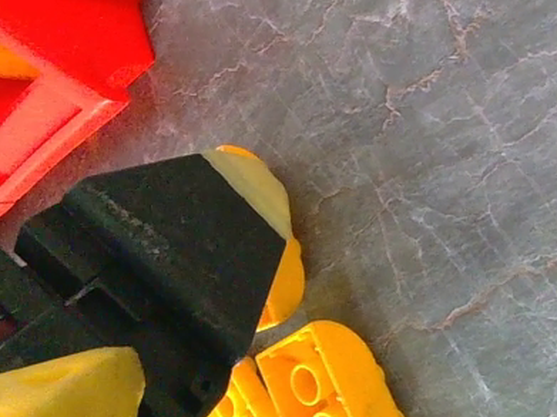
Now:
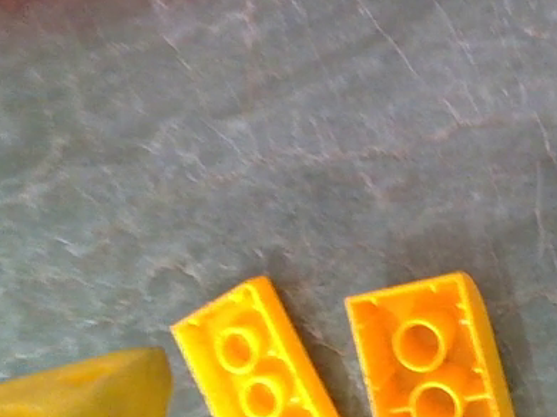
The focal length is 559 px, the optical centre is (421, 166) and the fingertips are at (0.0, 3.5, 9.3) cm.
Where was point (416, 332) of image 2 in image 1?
[302, 374]
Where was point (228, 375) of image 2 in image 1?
out of view
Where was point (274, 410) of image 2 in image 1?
out of view
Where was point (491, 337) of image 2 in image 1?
[375, 369]
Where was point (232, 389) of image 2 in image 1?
out of view
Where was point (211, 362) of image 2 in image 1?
out of view
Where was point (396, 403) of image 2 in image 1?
out of view
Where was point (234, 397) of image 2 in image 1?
out of view
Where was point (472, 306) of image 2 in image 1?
[325, 348]
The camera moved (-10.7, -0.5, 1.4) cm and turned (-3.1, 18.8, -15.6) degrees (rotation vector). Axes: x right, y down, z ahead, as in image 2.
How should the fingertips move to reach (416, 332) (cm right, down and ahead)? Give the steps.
Match in image 1: (302, 374)
Lens distortion: small
With the camera's turn undone = (302, 374) rotated by (3.1, -18.8, 15.6) degrees = (36, 298)
Shift in x = 36 - 416 = -380 px
Pixels from centre = 36 - 421 = -385 px
Depth = (focal length * move right - pixels from centre * move ahead) / shift = (559 * (-10.7) - (-385) * 1.4) / (-380) = (-5981.3 - (-539)) / (-380) = -5442.3 / (-380) = 14.3 cm
Right of the camera = (x - centre x) * depth / focal length = (416 - 421) * 14.3 / 559 = -0.1 cm
Down from the camera = (y - centre y) * depth / focal length = (332 - 166) * 14.3 / 559 = 4.2 cm
Offset = (right, down, depth) - fingertips = (-0.1, 4.2, 14.3) - (0.0, 3.5, 9.3) = (-0.1, 0.7, 5.0) cm
Between the fingers? no
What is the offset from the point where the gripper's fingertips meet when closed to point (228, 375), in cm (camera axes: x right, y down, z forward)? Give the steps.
Match in image 1: out of view, so can't triangulate
Depth: about 16.9 cm
Right of the camera = (x - centre x) * depth / focal length = (228 - 421) * 16.9 / 559 = -5.8 cm
Down from the camera = (y - centre y) * depth / focal length = (375 - 166) * 16.9 / 559 = 6.3 cm
Offset = (right, down, depth) - fingertips = (-5.8, 6.3, 16.9) - (0.0, 3.5, 9.3) = (-5.8, 2.8, 7.6) cm
Between the fingers? no
